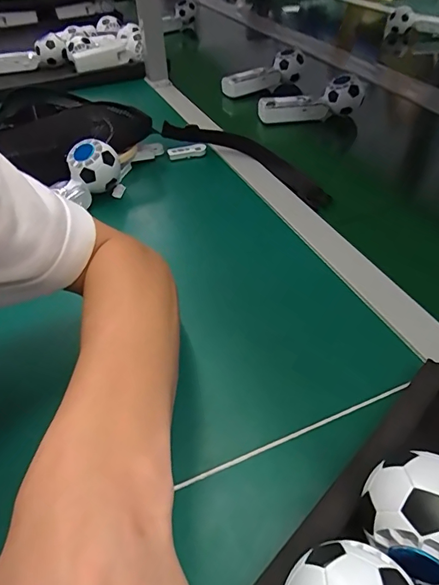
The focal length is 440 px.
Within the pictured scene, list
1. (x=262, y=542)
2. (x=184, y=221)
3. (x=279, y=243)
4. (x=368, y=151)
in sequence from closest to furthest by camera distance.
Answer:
(x=262, y=542)
(x=279, y=243)
(x=184, y=221)
(x=368, y=151)

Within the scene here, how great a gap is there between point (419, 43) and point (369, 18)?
0.732 metres

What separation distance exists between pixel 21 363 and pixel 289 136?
1.949 feet

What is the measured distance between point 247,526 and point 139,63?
3.078ft

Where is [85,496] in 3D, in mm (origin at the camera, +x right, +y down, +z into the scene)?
(-46, 71, 150)

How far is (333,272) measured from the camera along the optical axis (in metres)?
0.450

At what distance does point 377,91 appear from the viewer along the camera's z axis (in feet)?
3.159

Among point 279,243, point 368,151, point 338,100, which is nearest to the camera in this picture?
point 279,243

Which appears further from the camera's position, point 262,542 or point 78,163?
point 78,163

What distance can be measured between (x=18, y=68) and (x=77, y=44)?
0.151 m

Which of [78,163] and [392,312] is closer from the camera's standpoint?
[392,312]

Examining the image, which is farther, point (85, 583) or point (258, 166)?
point (258, 166)

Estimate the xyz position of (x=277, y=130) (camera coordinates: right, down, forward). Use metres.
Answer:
(0.100, -0.280, 0.752)

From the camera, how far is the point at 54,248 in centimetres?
28.5

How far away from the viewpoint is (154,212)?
2.009ft

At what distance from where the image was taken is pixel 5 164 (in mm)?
272

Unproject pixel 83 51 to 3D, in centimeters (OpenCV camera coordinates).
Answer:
(-29.0, -51.4, 92.6)

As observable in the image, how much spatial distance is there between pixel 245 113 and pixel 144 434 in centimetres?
76.2

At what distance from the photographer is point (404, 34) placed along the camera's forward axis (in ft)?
3.881

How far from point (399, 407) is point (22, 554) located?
0.855ft

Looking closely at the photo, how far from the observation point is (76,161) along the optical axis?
53.2cm

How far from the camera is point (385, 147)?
1.029 metres

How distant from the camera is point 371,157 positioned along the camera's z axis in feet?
3.535
